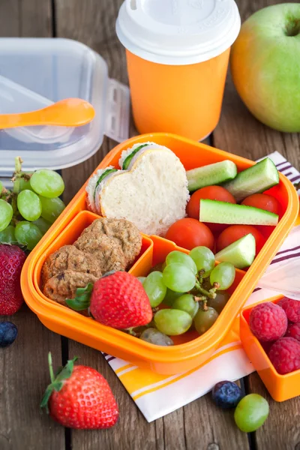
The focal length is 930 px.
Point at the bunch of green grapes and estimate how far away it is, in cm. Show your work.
Pixel: (187, 293)
Edges: (146, 340), (214, 259)
Apparent span = sqrt((214 - 146)**2 + (340 - 259)**2) = 106 px
True span ~ 6.3 cm
Depth = focal length * true span / apparent span = 930 * 6.3 / 106 = 55.3 cm
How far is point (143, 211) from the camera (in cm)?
62.1
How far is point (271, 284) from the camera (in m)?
0.592
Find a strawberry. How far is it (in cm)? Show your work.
Pixel: (115, 301)
Edges: (67, 300), (151, 307)
Apparent span = sqrt((151 - 67)**2 + (307 - 300)**2) = 84 px
True span ~ 4.8 cm
Depth = focal length * true span / apparent span = 930 * 4.8 / 84 = 53.1 cm
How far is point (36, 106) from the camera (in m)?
0.703
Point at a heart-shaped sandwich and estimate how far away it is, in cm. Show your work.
Pixel: (142, 189)
Edges: (87, 193), (187, 184)
Apparent span = sqrt((187 - 87)**2 + (193 - 184)**2) = 100 px
True span ~ 6.7 cm
Depth = focal length * true span / apparent span = 930 * 6.7 / 100 = 62.3 cm
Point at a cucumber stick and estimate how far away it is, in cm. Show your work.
Pixel: (235, 214)
Edges: (200, 209), (277, 219)
Apparent span = sqrt((277 - 200)**2 + (219 - 209)**2) = 78 px
True span ~ 5.1 cm
Depth = focal length * true span / apparent span = 930 * 5.1 / 78 = 60.8 cm
